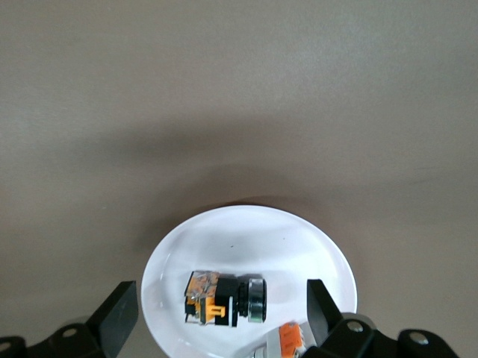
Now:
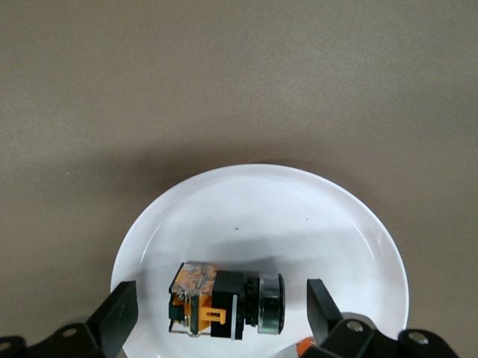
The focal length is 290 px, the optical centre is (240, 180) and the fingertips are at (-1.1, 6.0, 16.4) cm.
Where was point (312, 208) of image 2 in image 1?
[288, 231]
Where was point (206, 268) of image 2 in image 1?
[210, 276]
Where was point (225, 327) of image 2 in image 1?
[225, 318]
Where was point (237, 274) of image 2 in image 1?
[233, 280]
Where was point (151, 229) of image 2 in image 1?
[169, 248]
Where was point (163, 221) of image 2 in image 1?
[178, 241]
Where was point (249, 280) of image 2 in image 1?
[241, 285]
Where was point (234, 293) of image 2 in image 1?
[230, 295]
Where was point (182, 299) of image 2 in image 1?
[194, 300]
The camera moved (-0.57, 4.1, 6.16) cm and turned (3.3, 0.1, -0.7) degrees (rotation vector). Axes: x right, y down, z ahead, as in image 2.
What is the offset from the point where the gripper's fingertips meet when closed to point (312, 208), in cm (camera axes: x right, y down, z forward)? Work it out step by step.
Same point in image 1: (288, 231)
Lens distortion: small
Corrected for the turn = (288, 231) rotated by (-3.3, -0.1, 0.7) degrees = (287, 249)
Parallax in y = 249 - 208 = 41 px
Pixels from centre = 249 - 180 = 69 px
Depth = (focal length * move down - pixels from centre * move ahead) / parallax = (290 * 4.1 - 69 * 6.16) / 41 = (1189 - 425.04) / 41 = 763.96 / 41 = 18.6 cm
Right of the camera = (x - centre x) * depth / focal length = (312 - 240) * 18.6 / 290 = 4.6 cm
Down from the camera = (y - centre y) * depth / focal length = (208 - 180) * 18.6 / 290 = 1.8 cm
From the fingertips = (right, down, depth) - fingertips = (4.6, 1.8, 18.6) - (-1.1, 6.0, 16.4) = (5.7, -4.2, 2.2) cm
Between the fingers? no
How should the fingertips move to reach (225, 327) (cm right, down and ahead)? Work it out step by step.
Same point in image 1: (225, 318)
Lens distortion: small
Corrected for the turn = (225, 318) rotated by (-3.3, -0.1, 0.7) degrees = (222, 339)
Parallax in y = 339 - 327 = 12 px
Pixels from centre = 339 - 180 = 159 px
Depth = (focal length * move down - pixels from centre * move ahead) / parallax = (290 * 4.1 - 159 * 6.16) / 12 = (1189 - 979.44) / 12 = 209.56 / 12 = 17.5 cm
Right of the camera = (x - centre x) * depth / focal length = (225 - 240) * 17.5 / 290 = -0.9 cm
Down from the camera = (y - centre y) * depth / focal length = (327 - 180) * 17.5 / 290 = 8.9 cm
From the fingertips = (right, down, depth) - fingertips = (-0.9, 8.9, 17.5) - (-1.1, 6.0, 16.4) = (0.2, 2.9, 1.1) cm
Between the fingers? no
